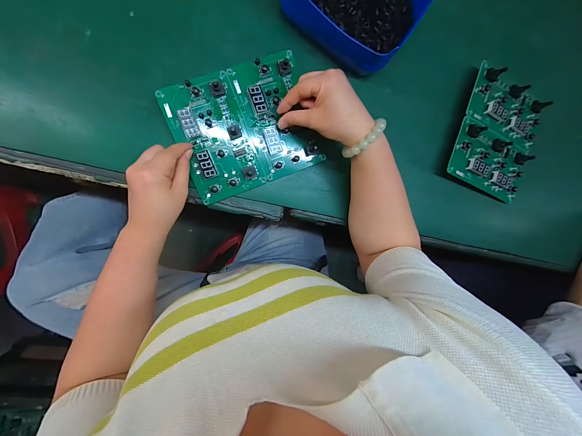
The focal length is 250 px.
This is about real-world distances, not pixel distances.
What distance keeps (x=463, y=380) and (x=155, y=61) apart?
1.639 feet

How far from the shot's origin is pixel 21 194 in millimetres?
870

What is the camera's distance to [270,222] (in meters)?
0.63

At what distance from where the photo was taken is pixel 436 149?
16.89 inches

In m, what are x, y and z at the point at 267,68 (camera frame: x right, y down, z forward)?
(-0.035, -0.218, 0.366)

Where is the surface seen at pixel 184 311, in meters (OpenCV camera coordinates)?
(-0.108, 0.094, 0.255)

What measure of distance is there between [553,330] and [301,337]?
52.0cm

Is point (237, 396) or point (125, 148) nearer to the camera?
point (237, 396)

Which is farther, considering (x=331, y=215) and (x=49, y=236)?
(x=49, y=236)

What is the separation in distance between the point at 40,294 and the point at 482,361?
637 millimetres

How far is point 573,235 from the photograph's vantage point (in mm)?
597

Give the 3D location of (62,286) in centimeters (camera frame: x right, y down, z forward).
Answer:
(-41.6, 12.6, 46.0)

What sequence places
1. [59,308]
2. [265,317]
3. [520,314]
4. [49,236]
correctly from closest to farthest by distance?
1. [265,317]
2. [59,308]
3. [49,236]
4. [520,314]

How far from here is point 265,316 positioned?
237 mm

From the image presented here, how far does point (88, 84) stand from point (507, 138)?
0.67 meters

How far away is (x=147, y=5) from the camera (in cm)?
36.2

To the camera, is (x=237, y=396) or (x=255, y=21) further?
(x=255, y=21)

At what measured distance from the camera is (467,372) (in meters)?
0.17

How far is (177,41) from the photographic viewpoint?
0.37 metres

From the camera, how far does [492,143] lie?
1.468 feet

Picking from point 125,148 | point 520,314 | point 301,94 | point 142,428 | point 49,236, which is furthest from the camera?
point 520,314

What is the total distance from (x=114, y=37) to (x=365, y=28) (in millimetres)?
366

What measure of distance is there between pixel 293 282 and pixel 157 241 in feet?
0.61
